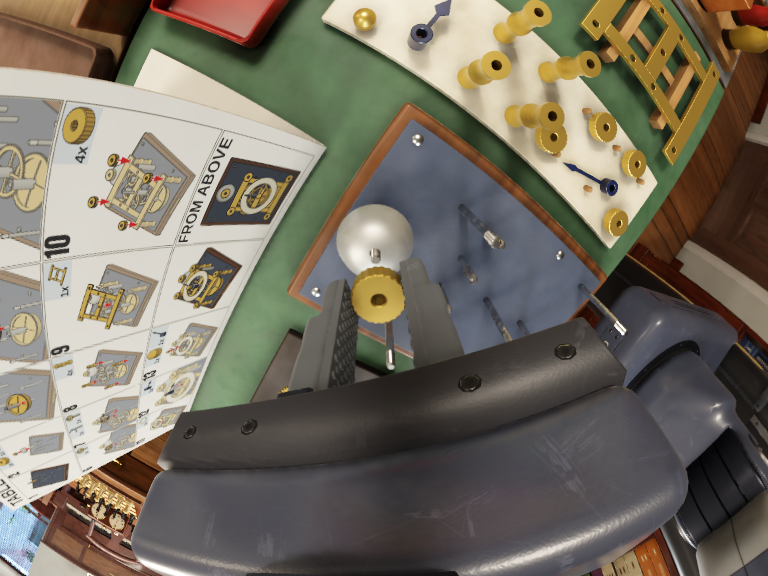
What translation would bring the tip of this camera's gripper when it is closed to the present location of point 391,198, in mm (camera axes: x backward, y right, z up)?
(-70, 8, 64)

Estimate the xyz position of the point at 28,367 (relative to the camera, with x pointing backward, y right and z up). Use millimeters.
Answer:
(-106, -221, -49)

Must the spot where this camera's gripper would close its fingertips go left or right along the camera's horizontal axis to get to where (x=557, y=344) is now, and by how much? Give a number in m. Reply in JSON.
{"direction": "right", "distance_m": 0.039}

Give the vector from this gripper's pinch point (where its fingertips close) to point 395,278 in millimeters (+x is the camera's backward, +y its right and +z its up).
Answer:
(14, 8, 4)

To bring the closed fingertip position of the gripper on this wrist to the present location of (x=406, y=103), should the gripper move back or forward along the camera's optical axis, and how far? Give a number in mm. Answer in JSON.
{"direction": "forward", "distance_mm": 43}

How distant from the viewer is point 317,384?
92 millimetres

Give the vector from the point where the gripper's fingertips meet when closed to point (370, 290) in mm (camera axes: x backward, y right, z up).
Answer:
(13, -3, -2)

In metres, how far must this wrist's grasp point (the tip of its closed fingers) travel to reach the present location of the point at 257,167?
0.113

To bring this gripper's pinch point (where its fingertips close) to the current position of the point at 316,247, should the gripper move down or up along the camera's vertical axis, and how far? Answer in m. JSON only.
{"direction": "up", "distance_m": 0.031}

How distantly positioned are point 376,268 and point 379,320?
0.97 inches

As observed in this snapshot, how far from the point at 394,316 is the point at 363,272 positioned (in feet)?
0.082

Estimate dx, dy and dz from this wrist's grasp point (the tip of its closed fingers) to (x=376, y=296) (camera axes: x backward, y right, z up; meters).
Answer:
(0.001, -0.001, -0.005)

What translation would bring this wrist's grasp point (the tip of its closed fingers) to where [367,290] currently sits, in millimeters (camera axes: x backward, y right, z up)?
(13, -5, -2)

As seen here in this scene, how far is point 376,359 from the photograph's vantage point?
1.078 ft

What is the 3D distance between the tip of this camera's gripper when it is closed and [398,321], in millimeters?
126

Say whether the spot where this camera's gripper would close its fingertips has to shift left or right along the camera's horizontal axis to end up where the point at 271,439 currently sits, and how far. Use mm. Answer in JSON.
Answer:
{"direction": "left", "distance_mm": 21}

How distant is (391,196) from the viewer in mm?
225

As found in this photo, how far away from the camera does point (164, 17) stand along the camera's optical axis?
157mm

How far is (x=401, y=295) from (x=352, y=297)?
22mm

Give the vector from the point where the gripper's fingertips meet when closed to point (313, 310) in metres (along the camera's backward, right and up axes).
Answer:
(-0.142, -0.064, -0.022)
